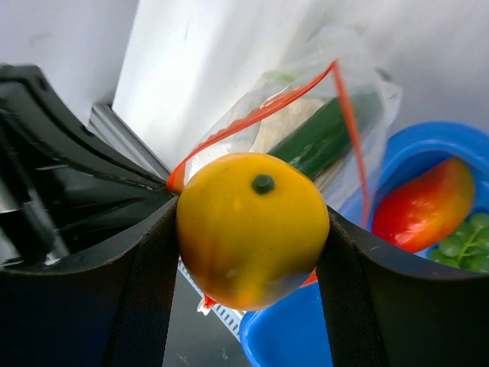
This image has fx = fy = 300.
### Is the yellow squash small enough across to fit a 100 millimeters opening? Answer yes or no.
yes

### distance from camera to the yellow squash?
~110 millimeters

